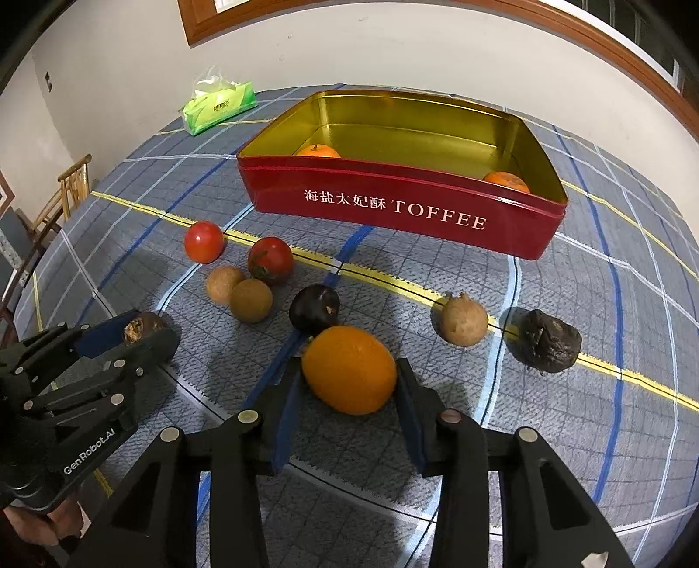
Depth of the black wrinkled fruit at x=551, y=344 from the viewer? It's 0.099 m away.
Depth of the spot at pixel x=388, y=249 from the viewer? It's 0.167 m away.
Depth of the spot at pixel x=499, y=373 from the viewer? It's 0.120 m away.
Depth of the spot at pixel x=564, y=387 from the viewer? It's 0.109 m away.
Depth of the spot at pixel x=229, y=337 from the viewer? It's 0.145 m away.
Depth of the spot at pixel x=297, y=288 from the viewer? It's 0.159 m away.
